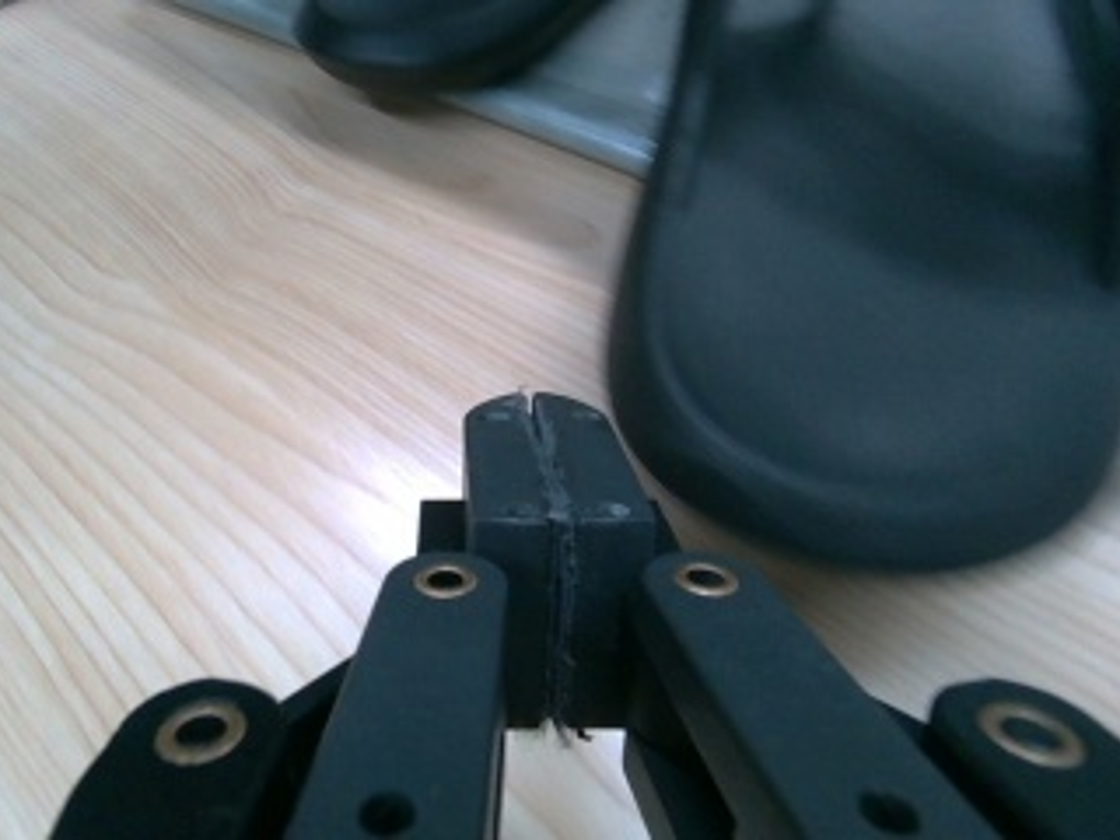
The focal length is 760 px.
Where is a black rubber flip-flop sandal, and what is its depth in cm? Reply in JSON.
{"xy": [393, 43], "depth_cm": 23.2}
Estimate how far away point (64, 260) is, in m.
0.243
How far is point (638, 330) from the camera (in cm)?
14.0
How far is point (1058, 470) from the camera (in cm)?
11.8
